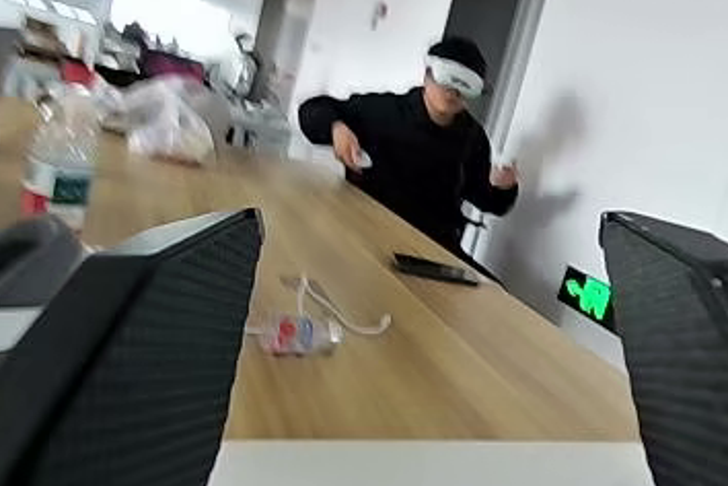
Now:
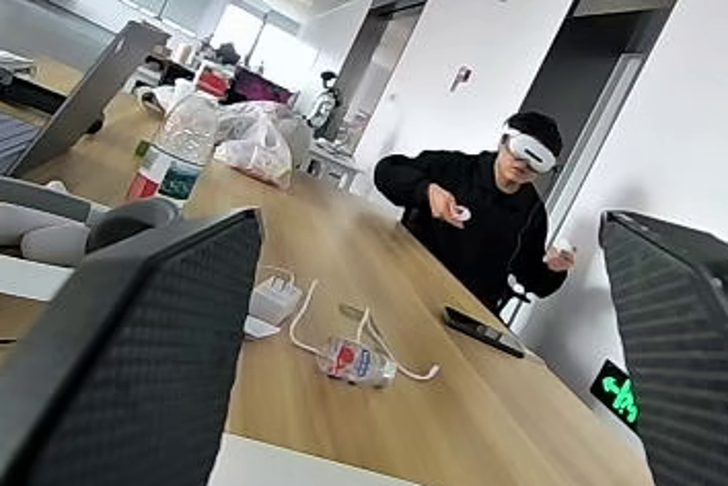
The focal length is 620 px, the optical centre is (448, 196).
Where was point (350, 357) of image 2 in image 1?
[292, 330]
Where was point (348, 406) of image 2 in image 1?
[297, 380]
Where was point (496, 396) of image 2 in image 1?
[454, 331]
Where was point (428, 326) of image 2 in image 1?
[379, 277]
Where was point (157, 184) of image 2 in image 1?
[46, 196]
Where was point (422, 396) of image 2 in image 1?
[376, 350]
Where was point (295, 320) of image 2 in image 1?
hidden
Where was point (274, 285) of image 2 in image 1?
hidden
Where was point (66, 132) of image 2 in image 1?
out of view
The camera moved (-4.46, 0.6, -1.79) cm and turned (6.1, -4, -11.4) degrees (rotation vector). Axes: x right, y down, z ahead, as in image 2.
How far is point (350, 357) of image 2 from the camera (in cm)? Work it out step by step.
In image 1: (292, 330)
Lens distortion: small
With the camera's turn undone = (292, 330) rotated by (-6.1, 4, 11.4) degrees = (304, 368)
Shift in x = 304 - 350 = -46 px
Pixels from centre = 304 - 448 = -144 px
Depth = (focal length * move right - pixels from centre * move ahead) / shift = (620 * (-4.46) - (-144) * (-1.79)) / (-46) = (-2765.2 - 257.76) / (-46) = -3022.96 / (-46) = 65.7 cm
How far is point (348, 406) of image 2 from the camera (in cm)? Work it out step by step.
In image 1: (297, 380)
Lens distortion: small
With the camera's turn undone = (297, 380) rotated by (-6.1, 4, 11.4) degrees = (297, 420)
Shift in x = 297 - 348 = -51 px
Pixels from centre = 297 - 448 = -151 px
Depth = (focal length * move right - pixels from centre * move ahead) / shift = (620 * (-4.46) - (-151) * (-1.79)) / (-51) = (-2765.2 - 270.29) / (-51) = -3035.49 / (-51) = 59.5 cm
